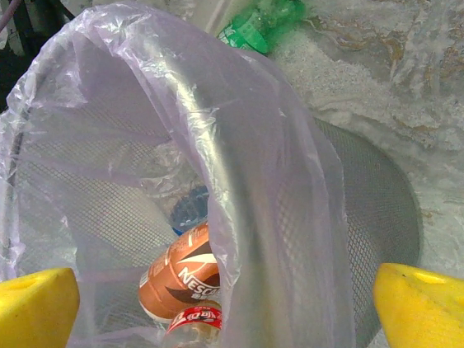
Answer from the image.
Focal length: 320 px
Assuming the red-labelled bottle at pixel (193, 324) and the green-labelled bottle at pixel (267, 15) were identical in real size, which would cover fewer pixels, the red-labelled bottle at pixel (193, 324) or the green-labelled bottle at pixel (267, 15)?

the green-labelled bottle

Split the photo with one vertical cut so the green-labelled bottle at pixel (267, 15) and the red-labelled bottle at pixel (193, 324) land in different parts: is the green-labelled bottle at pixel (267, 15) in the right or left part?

right

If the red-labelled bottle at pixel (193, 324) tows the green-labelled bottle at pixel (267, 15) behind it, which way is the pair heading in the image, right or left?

left

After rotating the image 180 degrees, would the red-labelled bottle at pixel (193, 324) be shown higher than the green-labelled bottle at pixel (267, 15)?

yes

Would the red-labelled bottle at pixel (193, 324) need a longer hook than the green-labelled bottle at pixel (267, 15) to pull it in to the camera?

no

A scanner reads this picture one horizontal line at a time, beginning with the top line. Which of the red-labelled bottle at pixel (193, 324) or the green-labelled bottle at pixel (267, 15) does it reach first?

the green-labelled bottle

